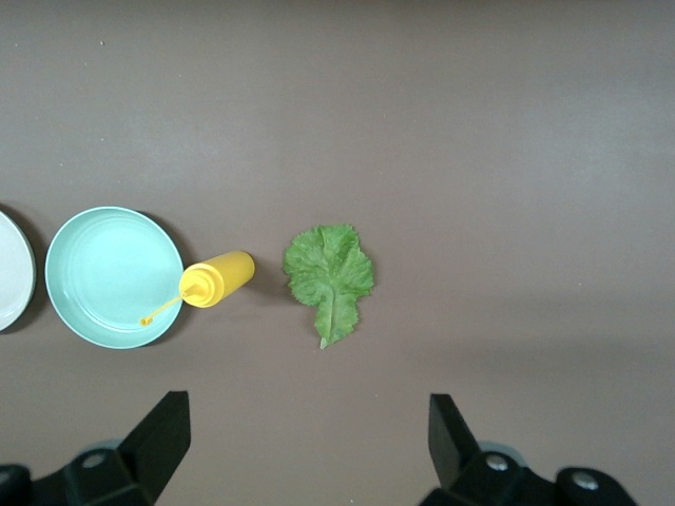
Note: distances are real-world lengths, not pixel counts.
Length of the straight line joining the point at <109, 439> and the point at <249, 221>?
Looks like 40.1 cm.

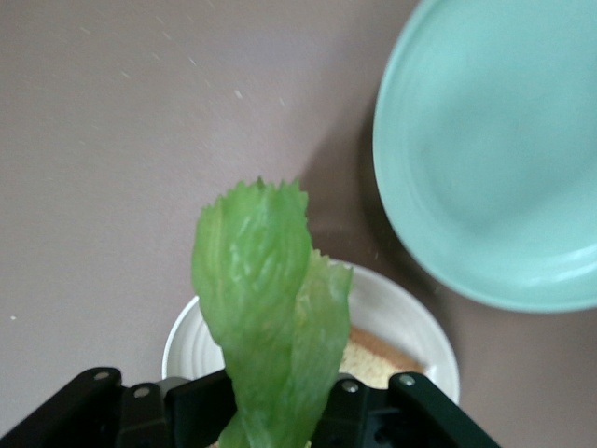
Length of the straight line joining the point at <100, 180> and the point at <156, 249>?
Looks like 5.9 cm.

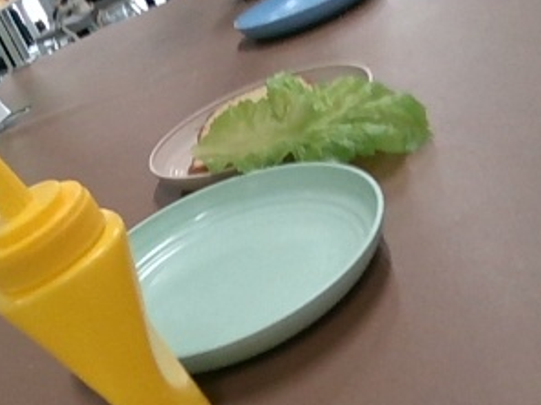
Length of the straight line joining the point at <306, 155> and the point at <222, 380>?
Looks like 20.2 cm.

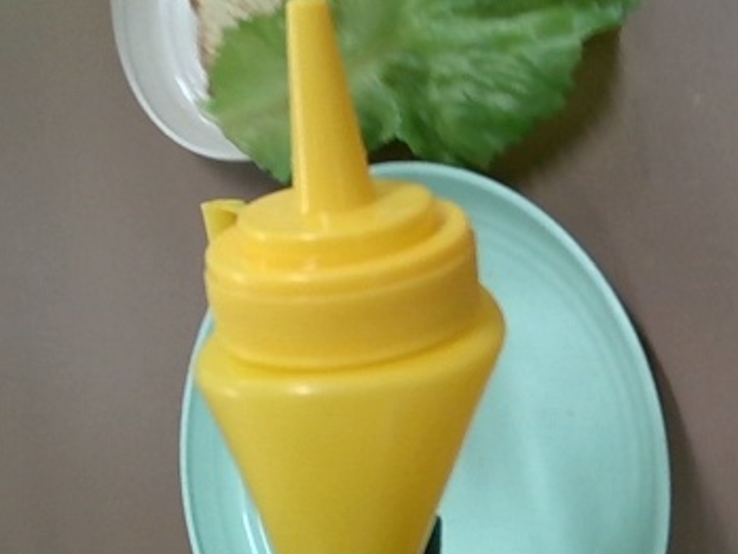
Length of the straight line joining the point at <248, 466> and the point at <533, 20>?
Looks like 18.3 cm.

